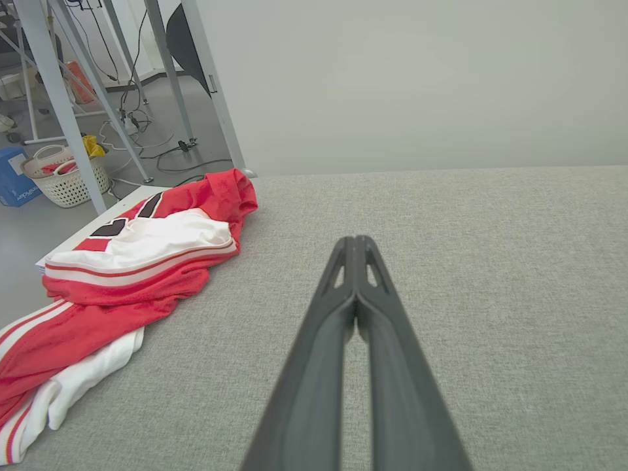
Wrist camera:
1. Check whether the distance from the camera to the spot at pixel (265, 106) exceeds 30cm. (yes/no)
yes
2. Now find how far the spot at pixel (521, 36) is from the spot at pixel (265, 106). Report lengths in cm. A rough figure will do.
About 48cm.
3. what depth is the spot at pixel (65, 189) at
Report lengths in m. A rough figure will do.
It's about 1.23m away.
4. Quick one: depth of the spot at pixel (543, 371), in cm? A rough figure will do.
Somewhere near 20cm.
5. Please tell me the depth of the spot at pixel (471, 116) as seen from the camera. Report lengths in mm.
580mm.
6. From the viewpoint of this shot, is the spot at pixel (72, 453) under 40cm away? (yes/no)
yes
